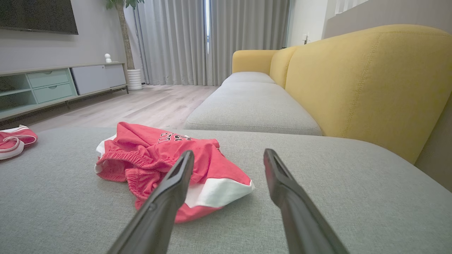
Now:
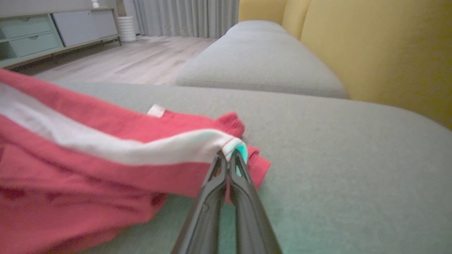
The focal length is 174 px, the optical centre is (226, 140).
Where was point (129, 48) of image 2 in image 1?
[135, 95]
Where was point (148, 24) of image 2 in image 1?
[152, 75]
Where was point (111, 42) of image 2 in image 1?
[119, 90]
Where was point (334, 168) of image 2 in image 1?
[298, 178]
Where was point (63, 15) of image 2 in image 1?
[80, 69]
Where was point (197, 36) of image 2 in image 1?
[196, 84]
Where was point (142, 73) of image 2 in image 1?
[148, 117]
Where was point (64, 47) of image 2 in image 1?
[78, 95]
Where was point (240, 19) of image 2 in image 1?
[233, 71]
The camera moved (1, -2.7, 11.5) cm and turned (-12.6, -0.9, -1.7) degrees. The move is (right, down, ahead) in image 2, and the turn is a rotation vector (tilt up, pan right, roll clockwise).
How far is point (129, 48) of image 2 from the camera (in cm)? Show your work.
In image 1: (135, 95)
Lens distortion: small
Corrected for the turn = (135, 95) rotated by (12.6, 0.9, 1.7) degrees = (133, 49)
Disparity in x = 133 - 129 = 4 px, too small to triangulate
Estimated depth: about 245.4 cm
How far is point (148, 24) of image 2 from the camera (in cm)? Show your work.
In image 1: (152, 75)
Lens distortion: small
Corrected for the turn = (152, 75) rotated by (12.6, 0.9, 1.7) degrees = (149, 25)
Disparity in x = 149 - 148 = 1 px, too small to triangulate
Estimated depth: about 330.2 cm
